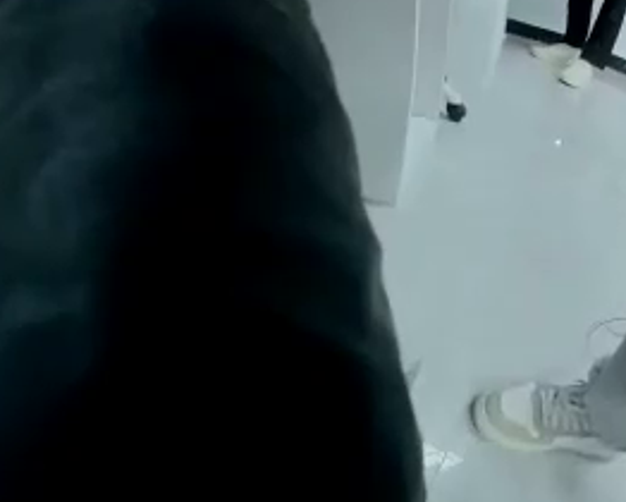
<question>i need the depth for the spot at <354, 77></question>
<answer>77.9 centimetres</answer>
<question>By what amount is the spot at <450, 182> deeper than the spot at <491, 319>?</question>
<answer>24.0 centimetres</answer>
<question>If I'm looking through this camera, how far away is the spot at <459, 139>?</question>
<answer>117.0 centimetres</answer>
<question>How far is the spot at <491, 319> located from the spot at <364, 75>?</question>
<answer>54.9 centimetres</answer>
